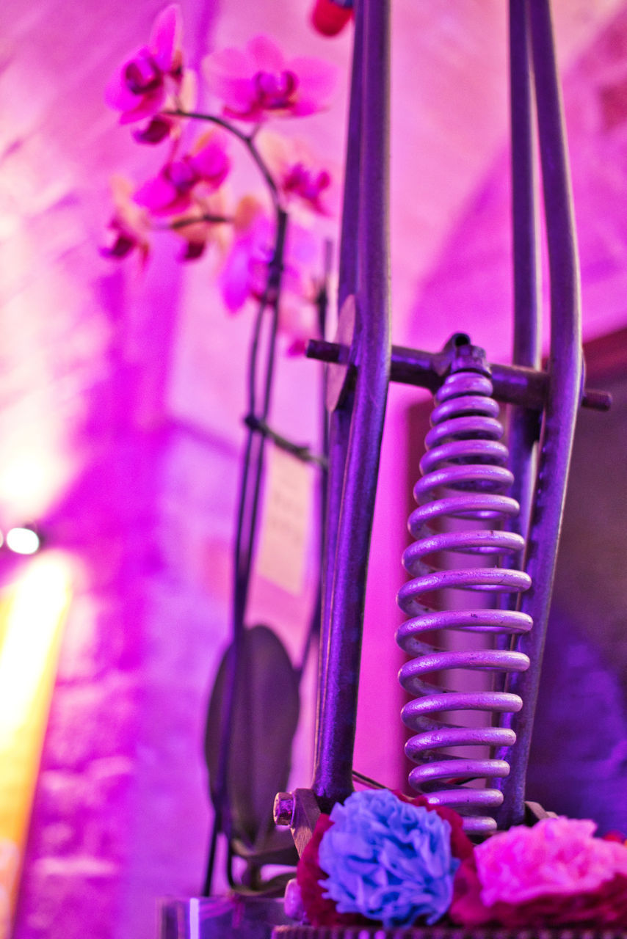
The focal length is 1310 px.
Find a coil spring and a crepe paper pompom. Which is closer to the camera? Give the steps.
Coil spring: pixel (479, 502), depth ≈ 52.4 cm
Crepe paper pompom: pixel (388, 859), depth ≈ 46.6 cm
Depths: 46.6 < 52.4
Closer: crepe paper pompom
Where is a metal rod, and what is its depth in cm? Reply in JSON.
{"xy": [433, 375], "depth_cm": 55.7}
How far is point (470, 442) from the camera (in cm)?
53.5
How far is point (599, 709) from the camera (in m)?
0.703
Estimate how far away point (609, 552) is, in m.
0.721
